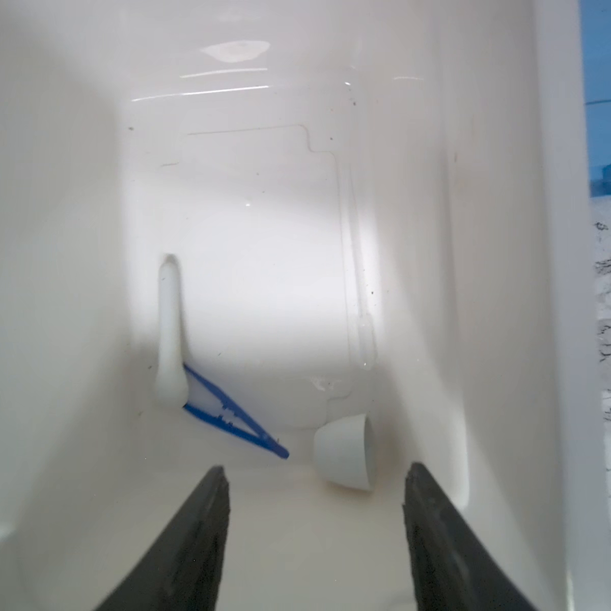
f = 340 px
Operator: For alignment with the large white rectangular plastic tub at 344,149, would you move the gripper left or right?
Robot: Confirmed: right.
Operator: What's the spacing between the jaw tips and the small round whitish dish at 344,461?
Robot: It's 14 centimeters.
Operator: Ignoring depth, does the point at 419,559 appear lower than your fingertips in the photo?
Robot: Yes.
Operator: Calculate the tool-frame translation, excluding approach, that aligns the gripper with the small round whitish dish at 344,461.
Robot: Shift 2 centimeters right and 11 centimeters down.
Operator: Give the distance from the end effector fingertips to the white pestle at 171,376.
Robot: Looks like 20 centimeters.
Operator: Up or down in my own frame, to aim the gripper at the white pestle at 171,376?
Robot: Move the gripper down.
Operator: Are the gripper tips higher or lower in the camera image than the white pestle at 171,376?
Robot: The gripper tips are lower in the camera image.
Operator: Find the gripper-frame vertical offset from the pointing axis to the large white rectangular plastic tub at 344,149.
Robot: You'd move 6 centimeters up.
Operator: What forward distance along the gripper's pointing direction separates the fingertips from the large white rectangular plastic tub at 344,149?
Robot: Looks like 22 centimeters.
